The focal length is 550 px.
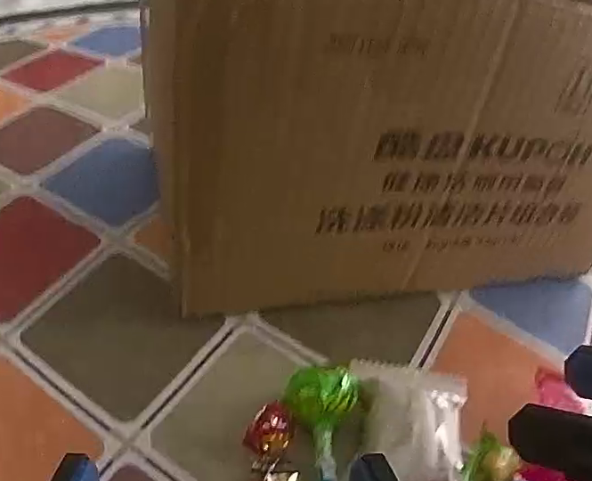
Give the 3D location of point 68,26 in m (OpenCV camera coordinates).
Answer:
(-0.211, -0.216, 0.472)

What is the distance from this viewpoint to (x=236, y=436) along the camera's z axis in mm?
191

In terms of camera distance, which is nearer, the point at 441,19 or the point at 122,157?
the point at 441,19

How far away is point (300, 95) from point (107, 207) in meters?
0.15

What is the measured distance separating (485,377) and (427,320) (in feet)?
0.12

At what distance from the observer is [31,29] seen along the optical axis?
18.26 inches

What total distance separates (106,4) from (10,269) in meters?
0.40

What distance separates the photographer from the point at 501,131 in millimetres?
188

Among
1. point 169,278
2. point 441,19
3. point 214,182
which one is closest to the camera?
point 441,19

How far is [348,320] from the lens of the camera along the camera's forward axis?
0.786ft

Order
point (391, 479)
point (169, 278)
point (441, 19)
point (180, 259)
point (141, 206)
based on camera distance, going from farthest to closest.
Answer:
point (141, 206) > point (169, 278) > point (180, 259) > point (441, 19) > point (391, 479)

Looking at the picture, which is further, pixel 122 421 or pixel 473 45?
pixel 122 421

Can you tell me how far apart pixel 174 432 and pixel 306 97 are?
126mm

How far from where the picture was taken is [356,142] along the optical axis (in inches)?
7.00

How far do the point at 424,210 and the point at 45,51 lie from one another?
373 millimetres

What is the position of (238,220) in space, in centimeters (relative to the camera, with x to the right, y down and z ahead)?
(-2.0, -0.7, 19.0)

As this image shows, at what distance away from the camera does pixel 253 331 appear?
228 millimetres

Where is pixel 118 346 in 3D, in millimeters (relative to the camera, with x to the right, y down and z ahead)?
(-72, 43, 212)

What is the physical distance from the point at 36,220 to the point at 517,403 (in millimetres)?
250

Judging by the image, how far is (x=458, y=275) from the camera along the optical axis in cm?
25.1

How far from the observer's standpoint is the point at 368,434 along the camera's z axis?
0.18 meters

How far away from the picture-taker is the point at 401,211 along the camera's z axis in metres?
0.21
